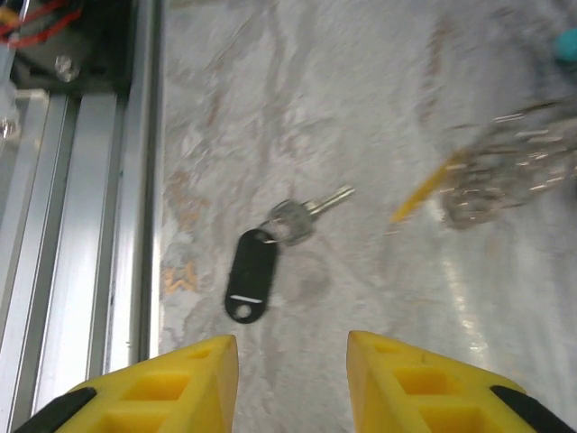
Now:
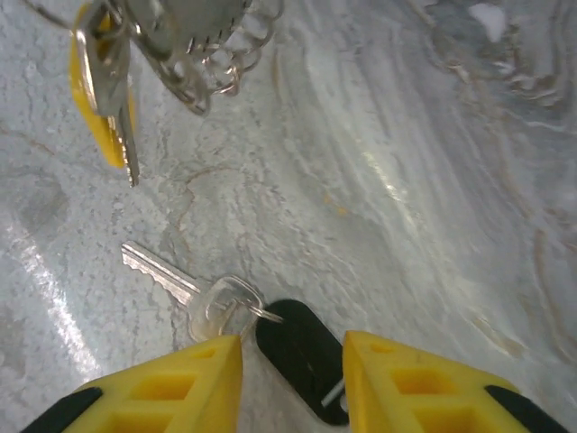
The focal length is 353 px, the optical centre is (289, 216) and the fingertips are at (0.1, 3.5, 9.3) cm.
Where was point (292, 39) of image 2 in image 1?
[509, 229]
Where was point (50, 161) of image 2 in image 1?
[328, 254]
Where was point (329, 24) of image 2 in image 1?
[536, 228]
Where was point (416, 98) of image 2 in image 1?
out of view
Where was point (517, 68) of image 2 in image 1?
out of view
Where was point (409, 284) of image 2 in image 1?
out of view
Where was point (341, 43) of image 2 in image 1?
[540, 245]
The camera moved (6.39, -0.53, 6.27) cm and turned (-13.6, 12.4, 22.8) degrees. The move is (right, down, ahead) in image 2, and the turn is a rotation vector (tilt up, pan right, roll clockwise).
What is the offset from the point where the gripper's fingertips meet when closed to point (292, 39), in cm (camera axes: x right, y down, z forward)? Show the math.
Same point in image 1: (509, 229)
Lens distortion: small
Without the rotation = (509, 229) rotated by (13.6, -12.4, -22.8) degrees = (396, 81)
Parallax in x = 396 − 292 = 104 px
Pixels from centre = 396 − 289 = 107 px
Depth = (focal length × move right − pixels from centre × move ahead) / parallax = (353 × 6.39 − 107 × 6.27) / 104 = (2255.67 − 670.89) / 104 = 1584.78 / 104 = 15.2 cm
Right of the camera = (x − centre x) × depth / focal length = (292 − 289) × 15.2 / 353 = 0.1 cm
Down from the camera = (y − centre y) × depth / focal length = (39 − 216) × 15.2 / 353 = -7.6 cm
From the fingertips = (right, down, depth) − fingertips = (0.1, -7.6, 15.2) − (0.1, 3.5, 9.3) = (0.0, -11.1, 5.9) cm
Would closing now pinch that exact spot? no
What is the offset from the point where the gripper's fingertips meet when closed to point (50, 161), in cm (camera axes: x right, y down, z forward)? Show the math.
Same point in image 1: (328, 254)
Lens distortion: small
Without the rotation = (328, 254) rotated by (13.6, -12.4, -22.8) degrees = (248, 169)
Parallax in x = 248 − 50 = 198 px
Pixels from centre = 248 − 289 = -41 px
Depth = (focal length × move right − pixels from centre × move ahead) / parallax = (353 × 6.39 − (-41) × 6.27) / 198 = (2255.67 − (-257.07)) / 198 = 2512.74 / 198 = 12.7 cm
Right of the camera = (x − centre x) × depth / focal length = (50 − 289) × 12.7 / 353 = -8.6 cm
Down from the camera = (y − centre y) × depth / focal length = (161 − 216) × 12.7 / 353 = -2.0 cm
From the fingertips = (right, down, depth) − fingertips = (-8.6, -2.0, 12.7) − (0.1, 3.5, 9.3) = (-8.7, -5.5, 3.4) cm
Would closing now pinch that exact spot? no
